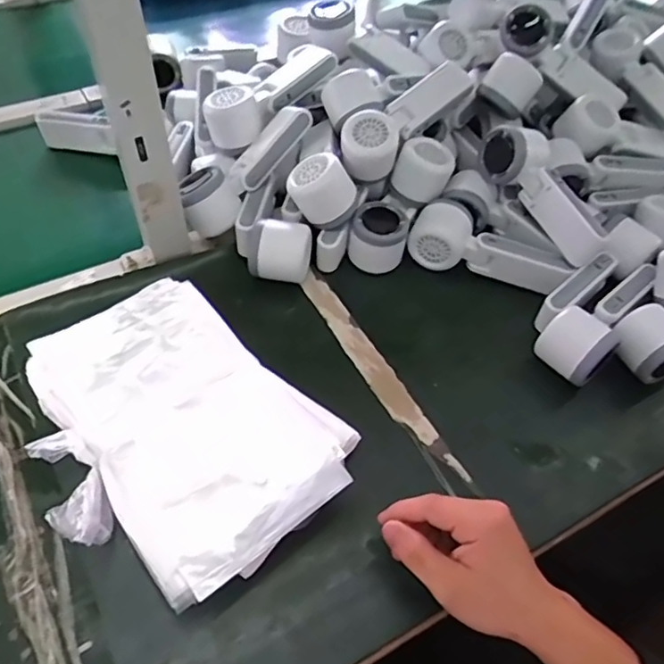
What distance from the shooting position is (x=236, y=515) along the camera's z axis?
40.9 cm

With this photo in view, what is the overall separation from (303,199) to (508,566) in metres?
0.376

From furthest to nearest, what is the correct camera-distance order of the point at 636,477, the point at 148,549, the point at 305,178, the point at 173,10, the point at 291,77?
the point at 173,10
the point at 291,77
the point at 305,178
the point at 636,477
the point at 148,549

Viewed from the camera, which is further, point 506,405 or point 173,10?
point 173,10

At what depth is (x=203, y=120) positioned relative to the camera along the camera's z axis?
0.651 m

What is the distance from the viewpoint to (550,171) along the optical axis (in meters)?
0.603

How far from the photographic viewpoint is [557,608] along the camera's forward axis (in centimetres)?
39.4

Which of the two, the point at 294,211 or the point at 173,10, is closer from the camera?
the point at 294,211

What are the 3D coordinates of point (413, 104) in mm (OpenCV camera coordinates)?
(87, -242, 634)

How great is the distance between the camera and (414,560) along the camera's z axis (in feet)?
1.312

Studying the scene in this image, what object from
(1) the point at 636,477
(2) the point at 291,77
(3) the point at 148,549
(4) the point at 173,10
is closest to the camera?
(3) the point at 148,549

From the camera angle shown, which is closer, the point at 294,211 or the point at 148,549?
the point at 148,549

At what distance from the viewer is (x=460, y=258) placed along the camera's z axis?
0.619 meters

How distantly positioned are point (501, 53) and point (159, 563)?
24.91 inches

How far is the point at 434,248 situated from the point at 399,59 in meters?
0.266

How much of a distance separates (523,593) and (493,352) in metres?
0.233

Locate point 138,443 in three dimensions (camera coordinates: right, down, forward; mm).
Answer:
(-136, 78, 417)

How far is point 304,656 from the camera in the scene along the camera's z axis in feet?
1.319

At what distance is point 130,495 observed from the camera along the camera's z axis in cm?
40.8

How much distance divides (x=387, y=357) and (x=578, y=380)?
0.175 m

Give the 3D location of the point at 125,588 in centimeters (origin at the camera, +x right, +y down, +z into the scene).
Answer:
(-14.5, 18.0, 41.5)

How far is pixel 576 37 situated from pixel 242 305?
52.8 cm

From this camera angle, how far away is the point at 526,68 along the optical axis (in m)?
0.639
